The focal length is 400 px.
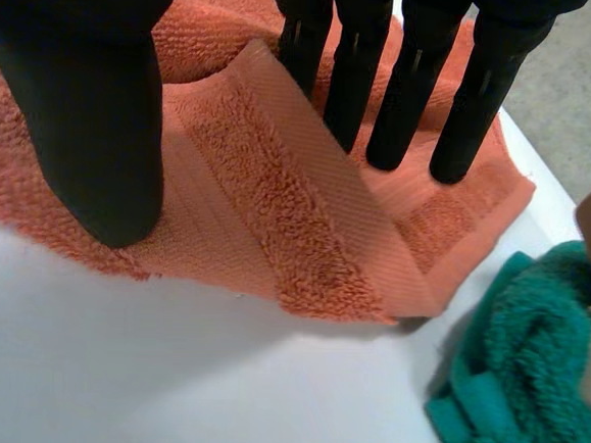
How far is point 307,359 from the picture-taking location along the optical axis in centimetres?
12.9

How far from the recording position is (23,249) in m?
0.098

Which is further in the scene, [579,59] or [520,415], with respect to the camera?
[579,59]

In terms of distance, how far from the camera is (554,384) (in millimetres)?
119

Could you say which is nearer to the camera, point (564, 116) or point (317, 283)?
point (317, 283)

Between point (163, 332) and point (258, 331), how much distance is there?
0.096ft

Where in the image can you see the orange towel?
(273, 206)

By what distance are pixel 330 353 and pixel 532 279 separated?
0.088 meters

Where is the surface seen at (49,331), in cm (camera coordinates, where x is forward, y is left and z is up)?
(9.3, 5.7, -2.5)

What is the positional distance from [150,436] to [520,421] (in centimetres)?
10.8

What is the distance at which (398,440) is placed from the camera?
132 millimetres

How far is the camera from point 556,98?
447 millimetres

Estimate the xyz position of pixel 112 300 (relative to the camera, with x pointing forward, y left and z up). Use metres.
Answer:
(0.104, 0.047, -0.020)

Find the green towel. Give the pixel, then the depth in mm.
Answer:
(518, 390), 124 mm

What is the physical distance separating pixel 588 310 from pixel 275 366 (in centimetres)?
10.7

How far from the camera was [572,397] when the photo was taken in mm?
117

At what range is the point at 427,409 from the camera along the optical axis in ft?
0.474

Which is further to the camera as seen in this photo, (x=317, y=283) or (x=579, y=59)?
(x=579, y=59)

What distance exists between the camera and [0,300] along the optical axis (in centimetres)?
9.0
